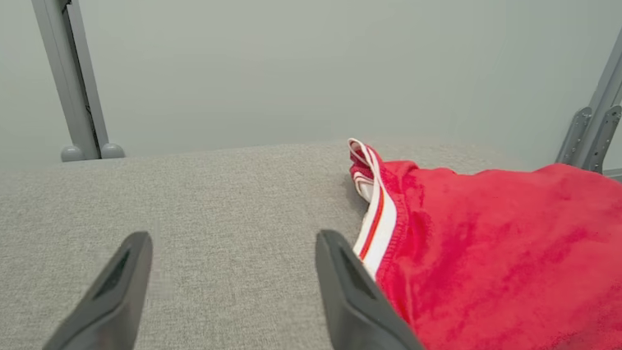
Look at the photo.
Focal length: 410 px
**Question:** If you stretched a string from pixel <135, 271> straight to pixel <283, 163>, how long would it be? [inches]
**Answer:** Estimated: 11.7 in.

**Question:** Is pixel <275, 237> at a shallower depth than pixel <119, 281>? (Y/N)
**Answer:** N.

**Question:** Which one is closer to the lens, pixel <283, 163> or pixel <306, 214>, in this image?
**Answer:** Pixel <306, 214> is closest.

